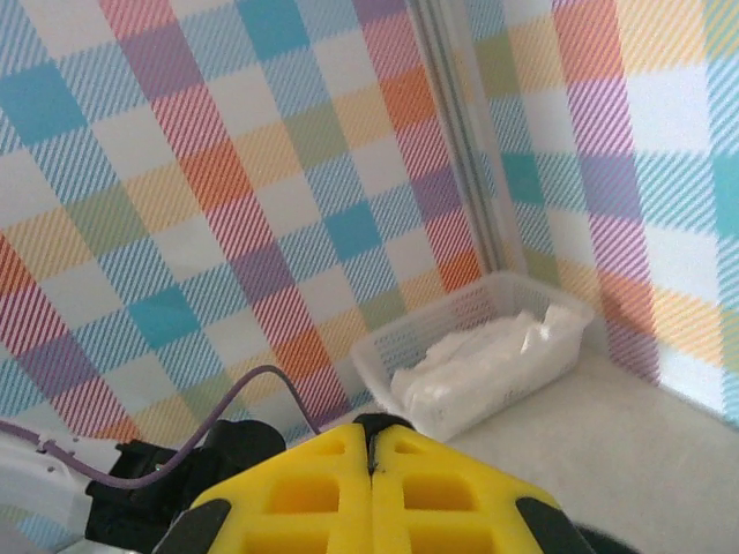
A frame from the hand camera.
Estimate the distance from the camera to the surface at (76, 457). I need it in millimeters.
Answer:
I'd estimate 390 mm.
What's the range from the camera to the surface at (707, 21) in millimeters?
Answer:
Somewhere near 392 mm.
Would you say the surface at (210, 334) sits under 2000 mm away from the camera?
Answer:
Yes.
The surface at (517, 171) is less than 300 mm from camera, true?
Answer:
No.
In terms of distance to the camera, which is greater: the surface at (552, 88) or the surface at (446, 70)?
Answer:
It's the surface at (446, 70).
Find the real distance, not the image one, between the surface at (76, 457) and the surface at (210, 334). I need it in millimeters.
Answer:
Somewhere around 384 mm.
